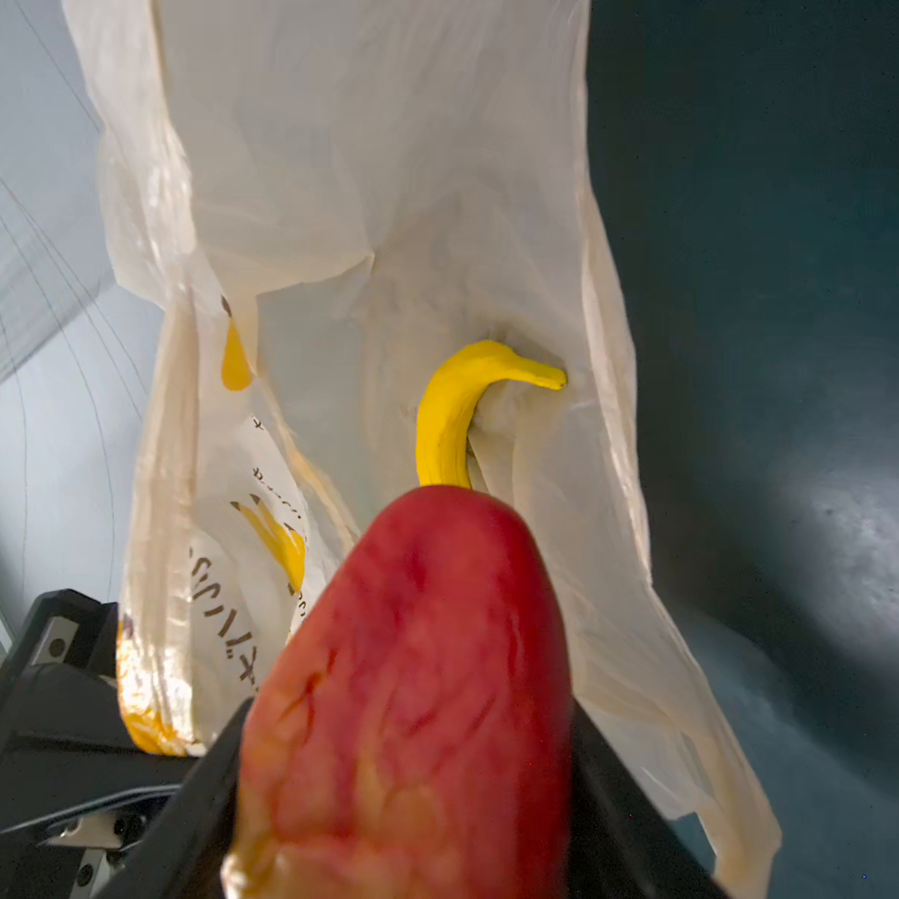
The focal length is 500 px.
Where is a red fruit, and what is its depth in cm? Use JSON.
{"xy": [404, 791], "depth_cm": 6.3}
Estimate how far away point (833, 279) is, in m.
0.149
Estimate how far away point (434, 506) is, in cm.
8.3
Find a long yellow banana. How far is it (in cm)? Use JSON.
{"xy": [488, 363], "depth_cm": 25.7}
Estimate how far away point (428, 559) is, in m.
0.077
